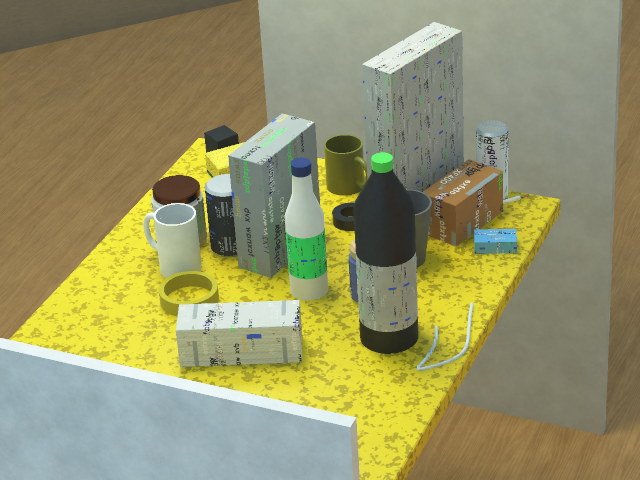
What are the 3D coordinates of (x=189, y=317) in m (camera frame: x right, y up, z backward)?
(-0.193, -0.115, -2.691)

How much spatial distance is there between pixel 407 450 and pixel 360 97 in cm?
111.1

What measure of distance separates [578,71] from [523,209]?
1.187 ft

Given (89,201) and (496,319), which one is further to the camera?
(89,201)

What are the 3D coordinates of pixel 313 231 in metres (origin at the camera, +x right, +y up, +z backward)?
(-0.010, 0.013, -2.765)

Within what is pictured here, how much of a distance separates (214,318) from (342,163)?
1.584ft

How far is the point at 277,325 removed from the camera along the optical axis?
2.662 m

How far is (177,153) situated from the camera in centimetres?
471.6

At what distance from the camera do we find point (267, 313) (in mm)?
2689

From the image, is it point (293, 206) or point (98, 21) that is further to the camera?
point (98, 21)

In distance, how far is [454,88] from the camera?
296.0 cm

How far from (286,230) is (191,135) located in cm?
204.5

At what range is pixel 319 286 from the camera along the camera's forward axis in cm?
282.2

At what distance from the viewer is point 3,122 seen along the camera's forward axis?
16.104ft

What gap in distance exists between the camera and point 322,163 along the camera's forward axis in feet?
10.442

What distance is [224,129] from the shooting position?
321.5 cm

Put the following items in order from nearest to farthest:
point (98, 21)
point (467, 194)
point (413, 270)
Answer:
point (413, 270) < point (467, 194) < point (98, 21)

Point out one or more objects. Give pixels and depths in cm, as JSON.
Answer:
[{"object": "cube", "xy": [220, 138], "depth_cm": 318.9}, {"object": "bottle", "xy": [305, 236], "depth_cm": 276.6}]
